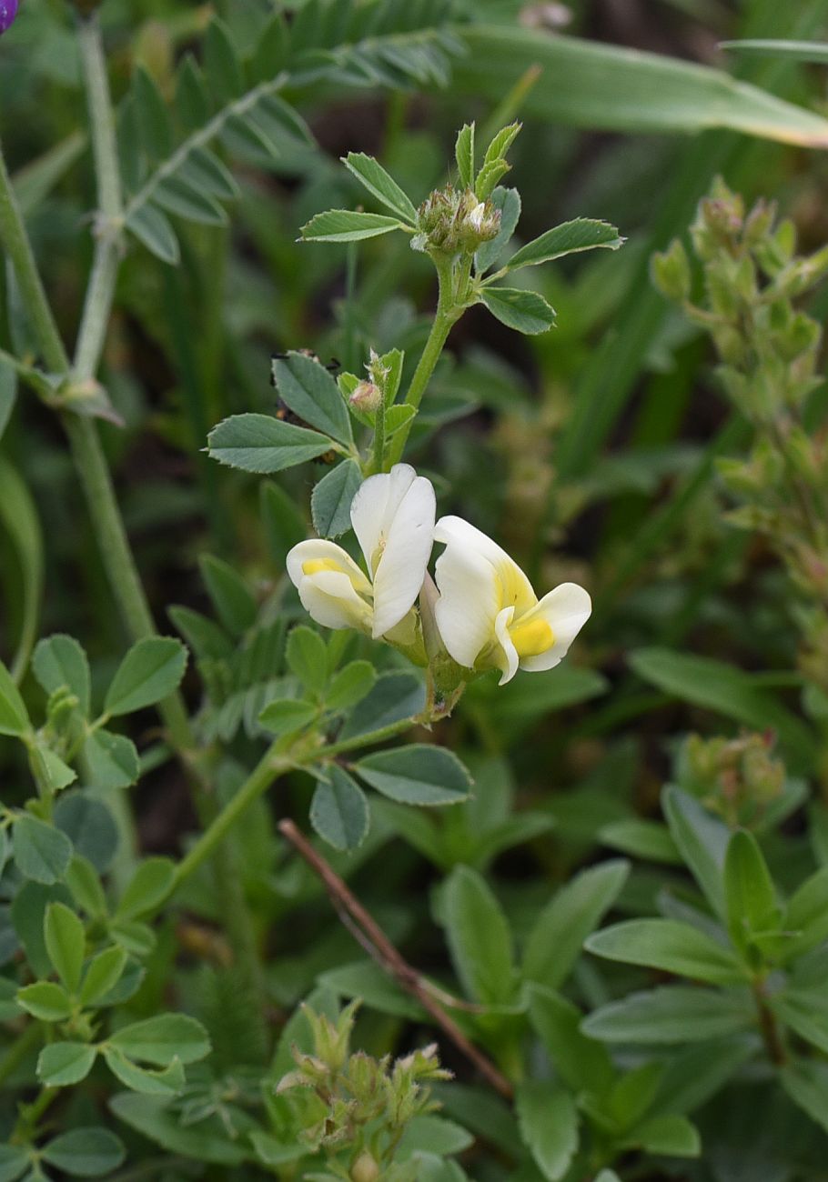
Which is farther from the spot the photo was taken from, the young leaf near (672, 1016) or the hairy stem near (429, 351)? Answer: The young leaf.
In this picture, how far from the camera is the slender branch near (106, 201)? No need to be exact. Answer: 29cm.
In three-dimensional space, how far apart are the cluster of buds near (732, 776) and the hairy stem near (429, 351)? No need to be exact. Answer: 9cm.
